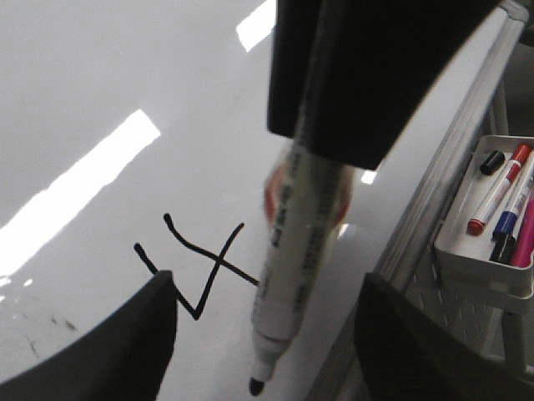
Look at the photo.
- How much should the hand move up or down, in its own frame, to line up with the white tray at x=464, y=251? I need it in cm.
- Go 14.1 cm down.
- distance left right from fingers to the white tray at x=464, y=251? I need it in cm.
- Should be 20.5 cm right.
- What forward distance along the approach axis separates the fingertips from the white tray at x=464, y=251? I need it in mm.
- The white tray at x=464, y=251: 273 mm.
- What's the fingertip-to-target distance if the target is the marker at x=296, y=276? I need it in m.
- 0.011 m, roughly.
